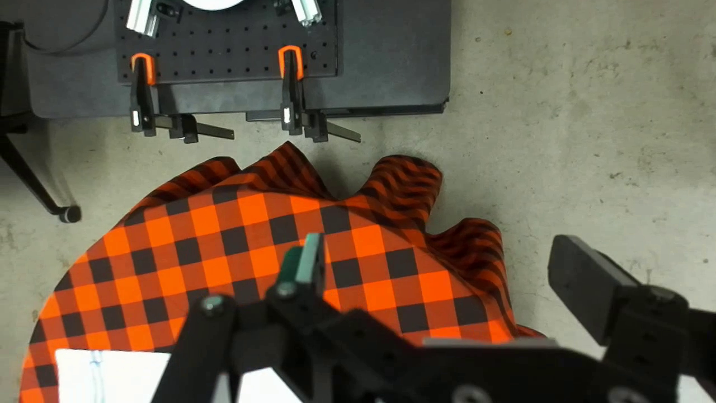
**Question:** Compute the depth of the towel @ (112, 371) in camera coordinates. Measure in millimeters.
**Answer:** 691

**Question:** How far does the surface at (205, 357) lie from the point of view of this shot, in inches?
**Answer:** 3.5

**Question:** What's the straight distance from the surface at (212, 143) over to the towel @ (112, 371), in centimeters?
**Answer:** 87.3

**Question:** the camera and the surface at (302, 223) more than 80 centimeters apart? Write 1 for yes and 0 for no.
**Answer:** 0

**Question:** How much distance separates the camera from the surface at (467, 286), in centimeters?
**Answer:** 56.9

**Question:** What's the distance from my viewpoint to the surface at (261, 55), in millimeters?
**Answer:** 522

